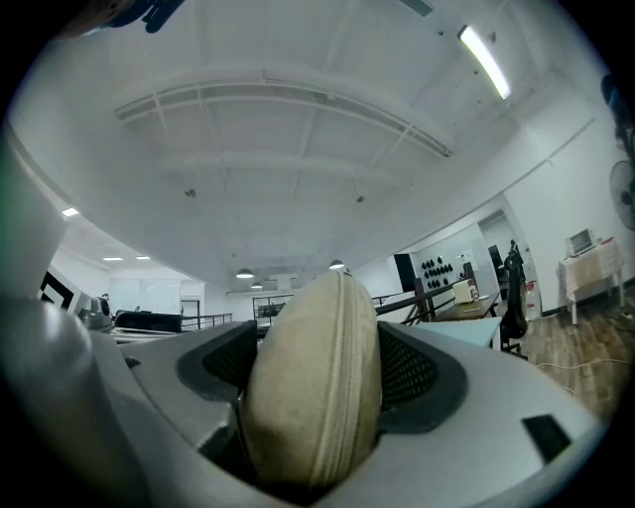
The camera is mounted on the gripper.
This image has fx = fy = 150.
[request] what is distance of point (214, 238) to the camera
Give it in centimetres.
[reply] Around 455.4 centimetres.
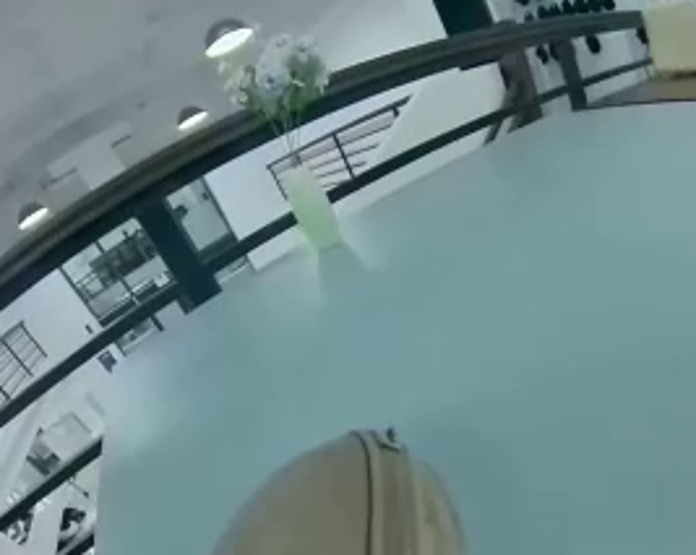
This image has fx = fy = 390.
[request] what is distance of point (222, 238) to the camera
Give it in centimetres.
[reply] Around 826.9 centimetres.
